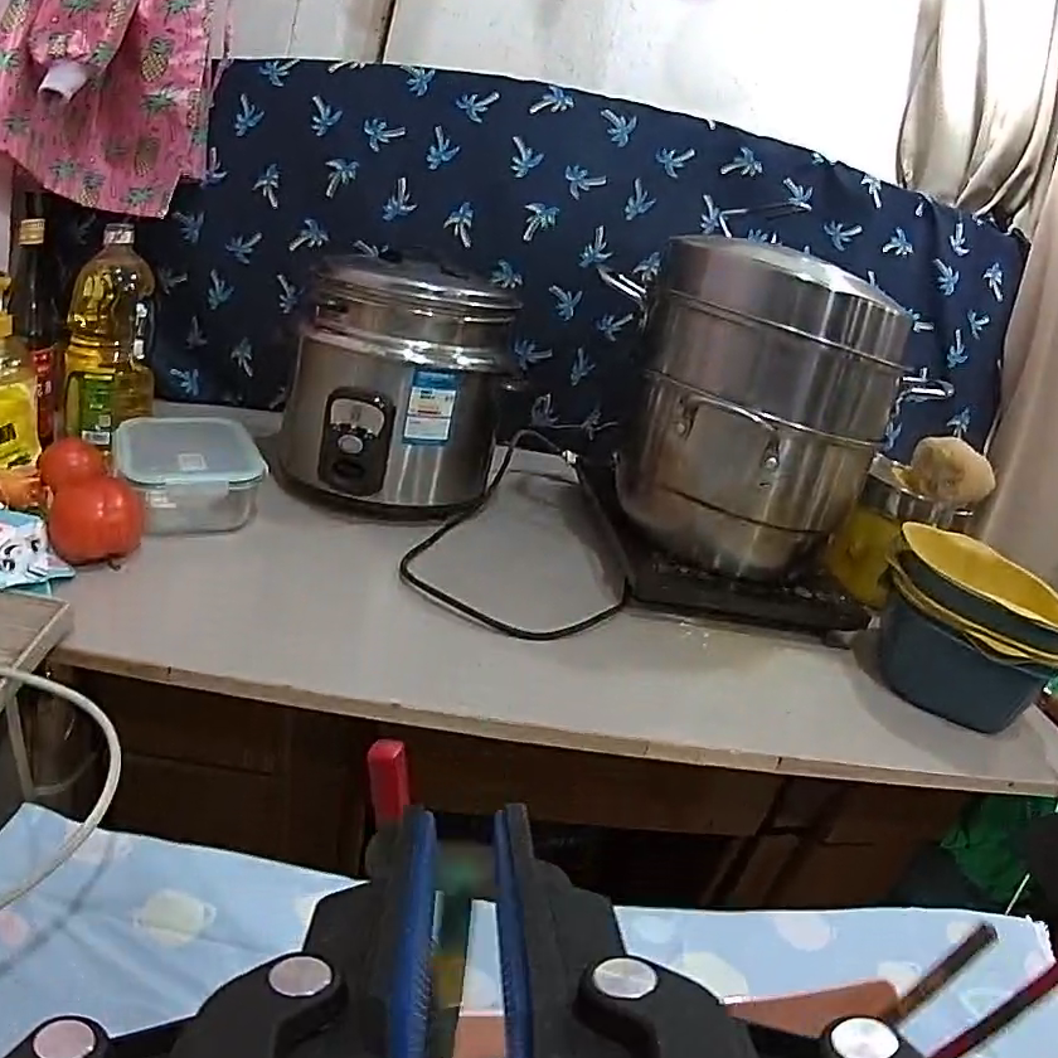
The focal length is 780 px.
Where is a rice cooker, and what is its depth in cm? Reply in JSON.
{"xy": [396, 393], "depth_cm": 74.1}
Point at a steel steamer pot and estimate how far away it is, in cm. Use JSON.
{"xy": [767, 412], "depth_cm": 66.0}
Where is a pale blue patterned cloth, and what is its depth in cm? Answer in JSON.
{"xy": [49, 917], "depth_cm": 36.3}
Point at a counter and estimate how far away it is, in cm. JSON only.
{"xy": [339, 651], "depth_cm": 59.6}
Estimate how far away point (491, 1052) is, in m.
0.24
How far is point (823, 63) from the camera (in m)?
0.86
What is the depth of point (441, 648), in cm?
62.7
